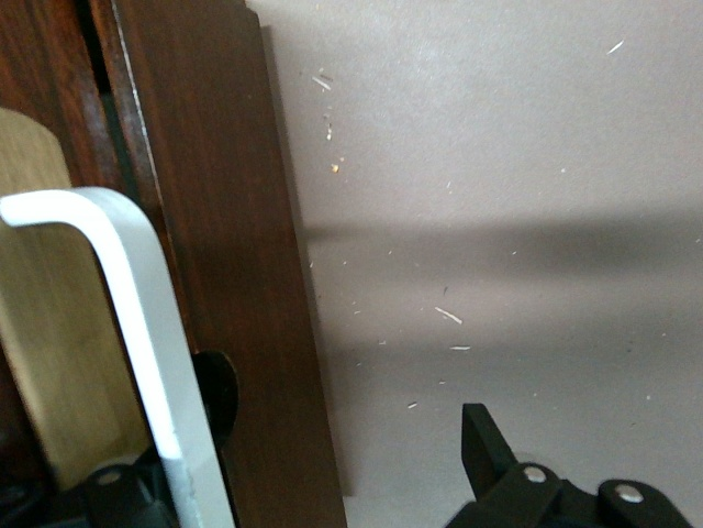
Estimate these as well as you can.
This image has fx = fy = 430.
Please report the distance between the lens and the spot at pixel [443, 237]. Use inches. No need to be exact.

9 inches.

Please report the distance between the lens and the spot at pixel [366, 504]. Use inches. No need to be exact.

12 inches.

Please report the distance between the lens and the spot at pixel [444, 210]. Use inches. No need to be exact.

9 inches.

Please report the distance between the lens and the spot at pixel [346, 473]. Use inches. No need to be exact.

11 inches.

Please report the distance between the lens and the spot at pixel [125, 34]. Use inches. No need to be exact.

5 inches.

